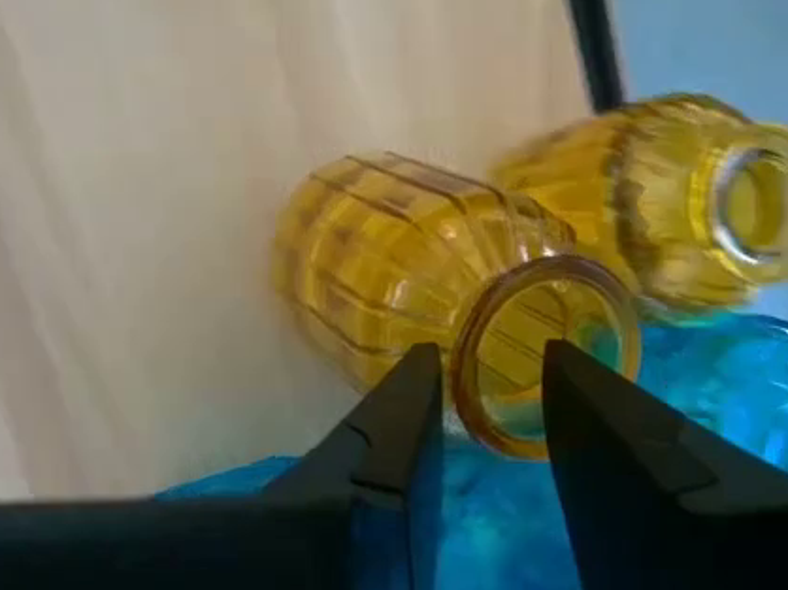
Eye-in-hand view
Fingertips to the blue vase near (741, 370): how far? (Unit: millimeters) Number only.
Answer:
82
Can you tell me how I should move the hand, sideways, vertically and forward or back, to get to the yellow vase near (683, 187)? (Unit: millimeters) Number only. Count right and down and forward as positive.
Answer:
(48, -26, 42)
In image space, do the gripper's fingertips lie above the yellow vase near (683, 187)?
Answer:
no
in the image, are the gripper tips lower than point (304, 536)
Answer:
no
